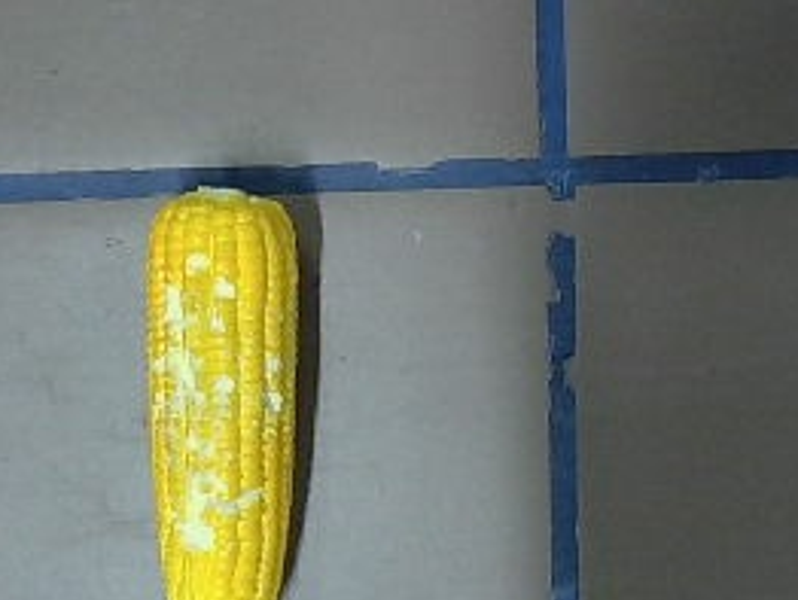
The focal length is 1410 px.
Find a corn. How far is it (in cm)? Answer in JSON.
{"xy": [226, 440], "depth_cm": 46.1}
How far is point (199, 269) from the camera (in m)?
0.450
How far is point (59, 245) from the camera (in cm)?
49.8
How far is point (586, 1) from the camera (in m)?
0.481
